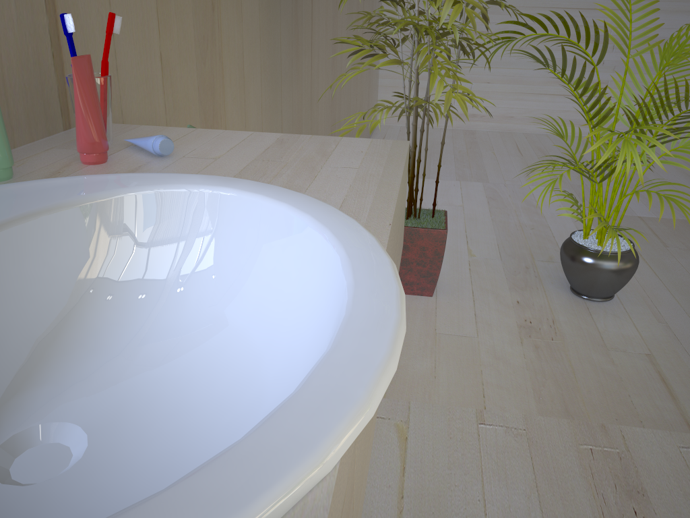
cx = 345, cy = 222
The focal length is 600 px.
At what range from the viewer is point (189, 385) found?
1.79 feet

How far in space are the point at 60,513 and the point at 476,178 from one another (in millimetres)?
4236

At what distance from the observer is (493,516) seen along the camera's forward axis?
1.21 meters

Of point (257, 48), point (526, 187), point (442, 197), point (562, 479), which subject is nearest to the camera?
point (562, 479)

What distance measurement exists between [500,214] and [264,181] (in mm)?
2387

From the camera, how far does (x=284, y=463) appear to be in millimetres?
265

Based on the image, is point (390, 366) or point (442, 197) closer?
point (390, 366)

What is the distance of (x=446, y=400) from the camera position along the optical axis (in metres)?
1.56

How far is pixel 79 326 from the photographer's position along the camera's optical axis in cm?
59

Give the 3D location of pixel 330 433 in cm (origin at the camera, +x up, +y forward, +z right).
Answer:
(-10, 28, -1)

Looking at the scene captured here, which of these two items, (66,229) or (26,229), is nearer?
(26,229)

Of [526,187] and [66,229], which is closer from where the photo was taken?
[66,229]

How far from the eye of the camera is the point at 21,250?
55 centimetres

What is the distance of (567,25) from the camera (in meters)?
1.84

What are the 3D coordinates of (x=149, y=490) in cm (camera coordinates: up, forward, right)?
(-19, 43, -14)

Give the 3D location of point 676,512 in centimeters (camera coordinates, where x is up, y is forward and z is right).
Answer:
(-60, 123, 69)

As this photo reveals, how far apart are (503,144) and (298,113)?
3.45m

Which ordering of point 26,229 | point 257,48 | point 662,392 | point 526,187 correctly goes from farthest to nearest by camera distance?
point 526,187 → point 257,48 → point 662,392 → point 26,229

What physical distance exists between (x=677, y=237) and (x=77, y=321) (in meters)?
3.58

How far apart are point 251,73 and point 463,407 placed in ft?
3.79

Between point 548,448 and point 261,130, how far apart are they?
128 cm

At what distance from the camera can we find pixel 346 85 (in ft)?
12.6

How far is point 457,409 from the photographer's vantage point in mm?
1530
